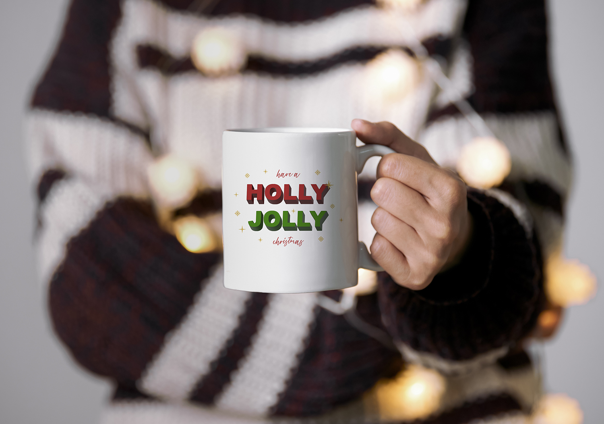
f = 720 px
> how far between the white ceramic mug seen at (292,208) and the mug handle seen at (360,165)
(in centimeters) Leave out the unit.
5.5
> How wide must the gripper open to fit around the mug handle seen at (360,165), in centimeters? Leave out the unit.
2.6
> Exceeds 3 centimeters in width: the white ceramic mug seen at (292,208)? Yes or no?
yes
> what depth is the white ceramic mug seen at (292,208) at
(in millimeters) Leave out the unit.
413
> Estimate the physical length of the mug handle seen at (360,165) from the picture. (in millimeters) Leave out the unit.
75
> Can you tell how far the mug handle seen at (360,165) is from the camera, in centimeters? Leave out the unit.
43.8
